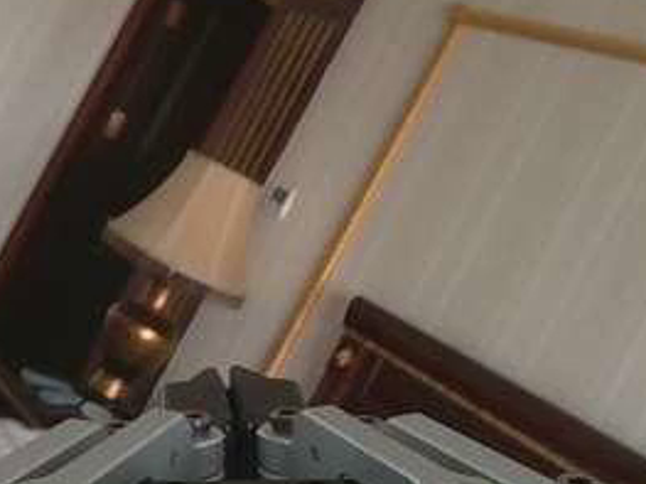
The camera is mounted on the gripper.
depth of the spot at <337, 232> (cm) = 258.3
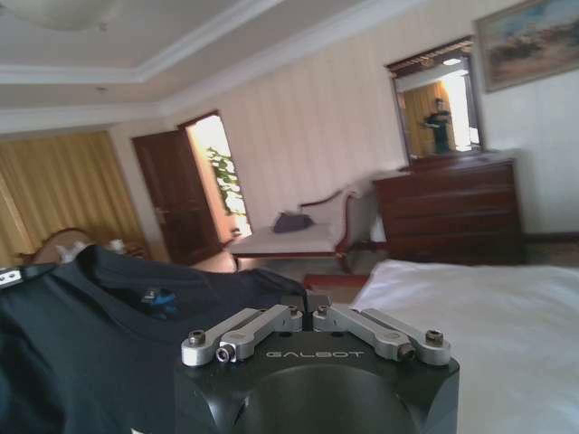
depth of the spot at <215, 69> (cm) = 416.6
